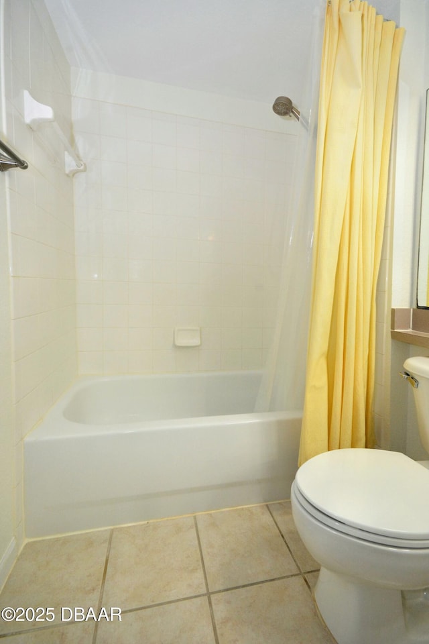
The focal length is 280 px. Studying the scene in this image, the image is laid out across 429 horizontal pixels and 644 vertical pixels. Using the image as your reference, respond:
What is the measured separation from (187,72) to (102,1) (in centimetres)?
56

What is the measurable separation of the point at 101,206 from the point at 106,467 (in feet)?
4.93

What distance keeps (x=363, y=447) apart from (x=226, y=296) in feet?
4.07

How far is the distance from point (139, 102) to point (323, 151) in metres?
1.34

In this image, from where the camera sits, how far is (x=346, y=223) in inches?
44.1

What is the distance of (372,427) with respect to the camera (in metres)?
1.29

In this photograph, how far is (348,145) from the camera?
1.09 m

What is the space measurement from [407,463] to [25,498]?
135 cm

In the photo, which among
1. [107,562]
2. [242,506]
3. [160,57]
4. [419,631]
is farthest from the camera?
[160,57]

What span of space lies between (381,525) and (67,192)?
1996mm

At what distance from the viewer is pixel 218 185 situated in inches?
78.0

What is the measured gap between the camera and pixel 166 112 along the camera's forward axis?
184cm

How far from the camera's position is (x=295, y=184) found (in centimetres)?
125

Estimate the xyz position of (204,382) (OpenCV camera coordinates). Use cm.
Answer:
(-7, 42, 198)

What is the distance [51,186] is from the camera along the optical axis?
1.40 m

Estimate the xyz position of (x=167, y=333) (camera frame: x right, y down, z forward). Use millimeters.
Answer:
(-323, 81, 1969)

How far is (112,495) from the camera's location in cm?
115

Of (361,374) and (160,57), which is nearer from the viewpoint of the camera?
(361,374)

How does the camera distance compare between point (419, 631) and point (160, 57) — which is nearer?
point (419, 631)

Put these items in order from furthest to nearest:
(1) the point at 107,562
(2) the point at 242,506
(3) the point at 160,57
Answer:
(3) the point at 160,57 → (2) the point at 242,506 → (1) the point at 107,562

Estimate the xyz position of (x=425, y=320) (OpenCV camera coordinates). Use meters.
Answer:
(0.87, -0.01, 1.17)

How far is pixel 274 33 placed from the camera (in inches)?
55.5
